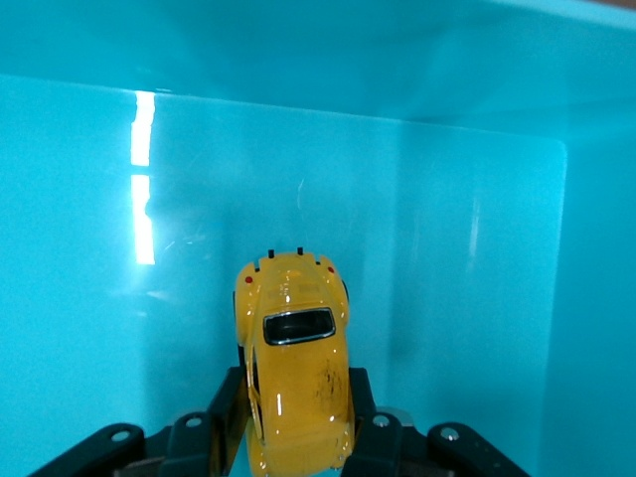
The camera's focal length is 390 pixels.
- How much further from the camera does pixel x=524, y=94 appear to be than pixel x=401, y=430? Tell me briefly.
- Close to 4.2cm.
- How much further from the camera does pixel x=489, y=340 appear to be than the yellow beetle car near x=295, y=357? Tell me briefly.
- Close to 8.6cm.
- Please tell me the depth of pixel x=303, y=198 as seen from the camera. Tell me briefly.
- Around 18.6cm.
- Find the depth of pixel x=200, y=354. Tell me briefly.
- I'd say 18.4cm.
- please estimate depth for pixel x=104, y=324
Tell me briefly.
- It's about 17.3cm away.
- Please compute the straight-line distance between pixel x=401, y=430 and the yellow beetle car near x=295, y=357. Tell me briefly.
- Just about 4.3cm.
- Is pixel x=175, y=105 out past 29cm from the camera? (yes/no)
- No
